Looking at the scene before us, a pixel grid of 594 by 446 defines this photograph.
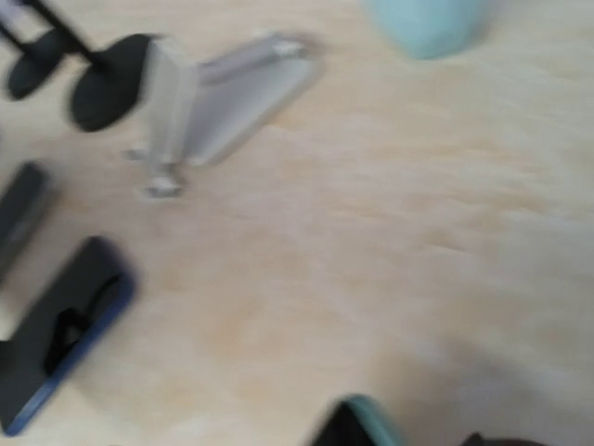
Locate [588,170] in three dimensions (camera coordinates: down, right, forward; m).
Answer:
(-0.027, 0.152, 0.219)

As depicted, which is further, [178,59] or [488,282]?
[178,59]

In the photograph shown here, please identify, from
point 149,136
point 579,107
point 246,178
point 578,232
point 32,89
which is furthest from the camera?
point 32,89

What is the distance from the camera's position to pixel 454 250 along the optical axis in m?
0.230

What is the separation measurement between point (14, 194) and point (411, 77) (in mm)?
357

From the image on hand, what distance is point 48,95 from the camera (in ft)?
1.615

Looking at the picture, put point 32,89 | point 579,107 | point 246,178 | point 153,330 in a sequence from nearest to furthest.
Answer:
1. point 579,107
2. point 153,330
3. point 246,178
4. point 32,89

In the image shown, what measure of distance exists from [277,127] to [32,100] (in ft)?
1.172

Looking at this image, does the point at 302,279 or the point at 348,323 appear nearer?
the point at 348,323

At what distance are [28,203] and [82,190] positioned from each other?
2.18 inches

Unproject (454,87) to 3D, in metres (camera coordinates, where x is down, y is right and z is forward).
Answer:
(-0.083, 0.099, 0.276)

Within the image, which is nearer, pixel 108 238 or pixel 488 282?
pixel 488 282

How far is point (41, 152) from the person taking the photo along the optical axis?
0.437 metres

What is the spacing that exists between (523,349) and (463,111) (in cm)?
14.1

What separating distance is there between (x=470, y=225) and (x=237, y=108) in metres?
0.183

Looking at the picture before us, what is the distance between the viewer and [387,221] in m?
0.252

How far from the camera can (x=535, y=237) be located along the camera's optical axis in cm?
21.6

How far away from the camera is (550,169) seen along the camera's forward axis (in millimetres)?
228

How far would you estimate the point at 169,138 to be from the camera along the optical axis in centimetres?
30.4

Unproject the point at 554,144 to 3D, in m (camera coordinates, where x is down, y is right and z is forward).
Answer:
(-0.042, 0.141, 0.233)

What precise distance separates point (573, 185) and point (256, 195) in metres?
0.183

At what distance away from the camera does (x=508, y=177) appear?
9.29 inches

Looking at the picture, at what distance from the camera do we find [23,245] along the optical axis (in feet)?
1.237
